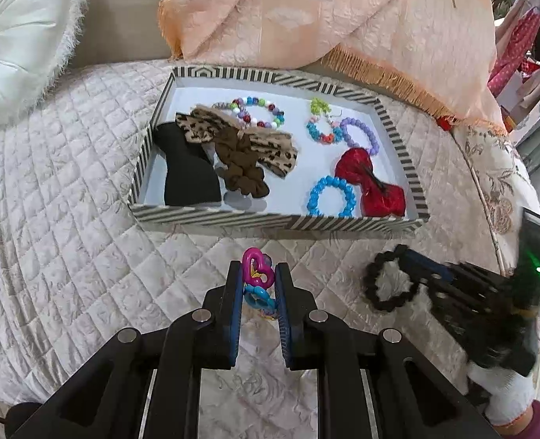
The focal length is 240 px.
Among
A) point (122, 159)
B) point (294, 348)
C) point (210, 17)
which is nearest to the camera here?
point (294, 348)

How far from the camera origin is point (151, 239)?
0.21 meters

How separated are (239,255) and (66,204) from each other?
203mm

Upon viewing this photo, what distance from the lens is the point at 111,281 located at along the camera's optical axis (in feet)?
0.59

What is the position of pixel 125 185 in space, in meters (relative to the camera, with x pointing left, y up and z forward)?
(0.154, 0.036, 0.226)

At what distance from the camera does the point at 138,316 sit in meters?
0.17

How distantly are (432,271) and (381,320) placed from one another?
7.3 cm

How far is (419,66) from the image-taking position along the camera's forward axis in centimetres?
35.4

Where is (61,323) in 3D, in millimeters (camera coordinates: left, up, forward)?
(190, -99, 147)

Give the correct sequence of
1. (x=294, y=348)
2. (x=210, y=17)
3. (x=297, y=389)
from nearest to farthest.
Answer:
1. (x=294, y=348)
2. (x=297, y=389)
3. (x=210, y=17)

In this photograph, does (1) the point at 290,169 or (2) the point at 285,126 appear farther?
(2) the point at 285,126

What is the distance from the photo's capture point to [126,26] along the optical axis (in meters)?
0.29

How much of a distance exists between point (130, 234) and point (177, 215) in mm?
56

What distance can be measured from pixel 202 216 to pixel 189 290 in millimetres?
65

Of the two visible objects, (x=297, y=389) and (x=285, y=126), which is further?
(x=285, y=126)

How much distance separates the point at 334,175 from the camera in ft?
0.94

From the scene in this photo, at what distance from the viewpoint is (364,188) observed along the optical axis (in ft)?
0.91

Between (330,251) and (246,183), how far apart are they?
0.358 feet

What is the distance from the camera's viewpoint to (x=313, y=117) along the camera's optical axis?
31.7 cm

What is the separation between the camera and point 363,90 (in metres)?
0.42

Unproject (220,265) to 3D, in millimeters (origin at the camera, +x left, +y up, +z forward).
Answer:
(45, -41, 214)

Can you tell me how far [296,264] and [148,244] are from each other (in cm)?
14.1

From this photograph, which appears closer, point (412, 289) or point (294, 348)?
point (294, 348)
